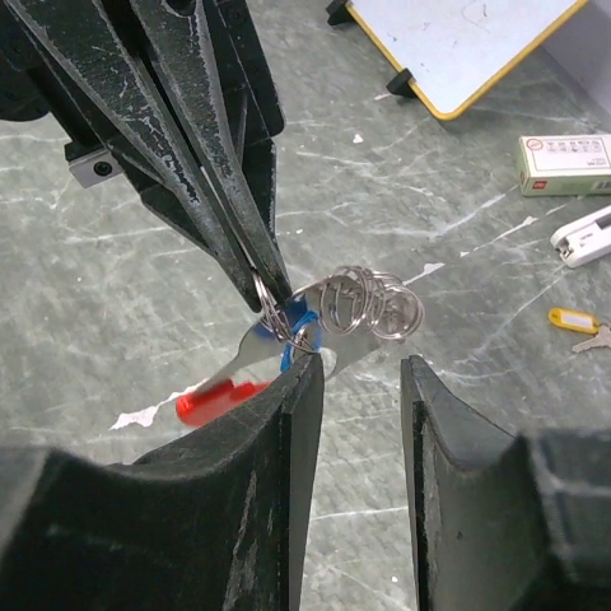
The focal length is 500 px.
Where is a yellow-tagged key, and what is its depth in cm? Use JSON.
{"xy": [568, 318], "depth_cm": 46.7}
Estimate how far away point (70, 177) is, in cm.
51.5
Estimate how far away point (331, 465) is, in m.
0.41
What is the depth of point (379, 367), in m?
0.44
